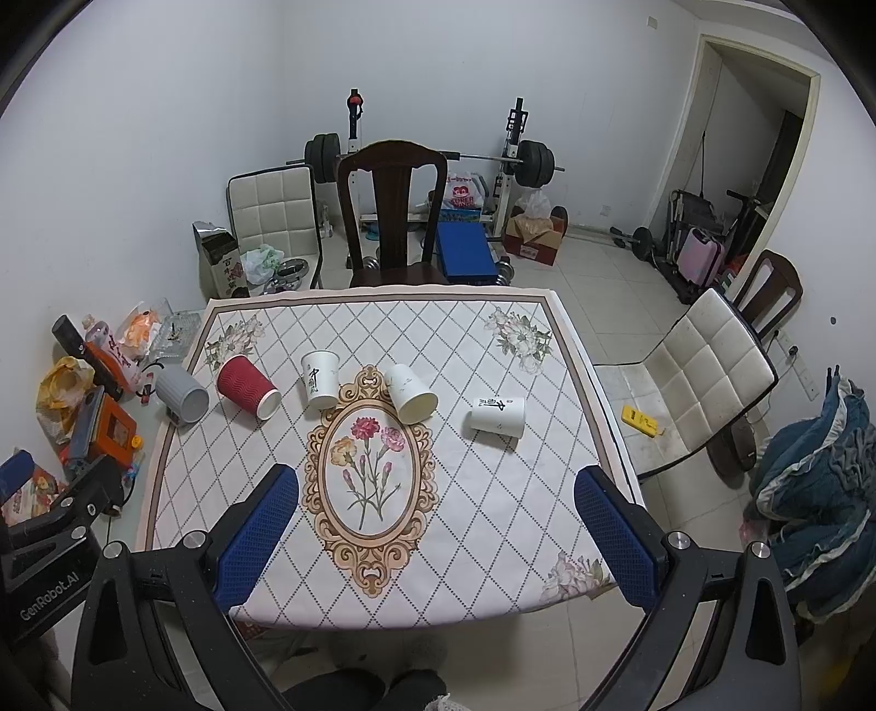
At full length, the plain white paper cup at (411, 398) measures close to 0.105 metres.
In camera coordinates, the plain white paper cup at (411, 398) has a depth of 0.531 metres.
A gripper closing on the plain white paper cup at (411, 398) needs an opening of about 0.061 metres.
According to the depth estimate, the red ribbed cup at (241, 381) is 0.519 metres from the camera.
